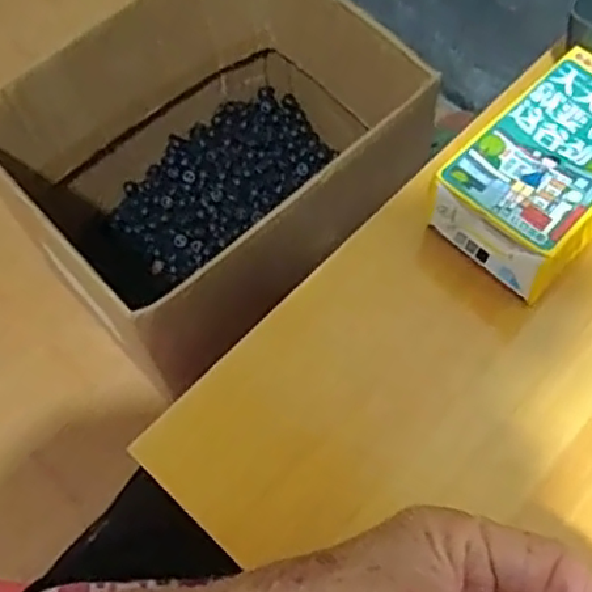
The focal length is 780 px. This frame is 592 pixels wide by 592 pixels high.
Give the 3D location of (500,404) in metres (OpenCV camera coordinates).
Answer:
(0.087, 0.046, 0.327)

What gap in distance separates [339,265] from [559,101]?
0.412ft

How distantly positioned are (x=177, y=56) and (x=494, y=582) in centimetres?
72.2

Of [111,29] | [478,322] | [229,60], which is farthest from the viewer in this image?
[229,60]

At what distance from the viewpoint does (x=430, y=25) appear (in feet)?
3.19

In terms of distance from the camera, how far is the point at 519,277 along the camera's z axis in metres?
0.34

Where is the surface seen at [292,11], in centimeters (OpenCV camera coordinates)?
(-0.3, -32.2, 87.6)

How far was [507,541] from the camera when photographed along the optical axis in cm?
24.9

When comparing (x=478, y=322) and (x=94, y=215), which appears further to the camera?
(x=94, y=215)

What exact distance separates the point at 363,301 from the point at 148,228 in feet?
2.06

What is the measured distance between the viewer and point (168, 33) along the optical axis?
2.696 ft

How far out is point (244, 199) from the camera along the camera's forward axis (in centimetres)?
93.1

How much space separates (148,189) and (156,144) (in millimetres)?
54

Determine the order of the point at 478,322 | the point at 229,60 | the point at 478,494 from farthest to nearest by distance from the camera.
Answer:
the point at 229,60 → the point at 478,322 → the point at 478,494

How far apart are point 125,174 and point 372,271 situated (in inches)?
25.09

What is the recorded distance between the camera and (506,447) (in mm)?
318

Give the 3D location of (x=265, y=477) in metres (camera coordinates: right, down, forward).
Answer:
(-0.012, 0.074, 0.319)

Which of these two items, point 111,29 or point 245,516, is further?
point 111,29

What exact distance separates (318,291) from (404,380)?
0.06m

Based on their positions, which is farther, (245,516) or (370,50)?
(370,50)

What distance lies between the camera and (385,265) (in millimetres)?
359

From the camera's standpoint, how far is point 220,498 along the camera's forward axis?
0.32 meters

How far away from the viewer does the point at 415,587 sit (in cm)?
22.6
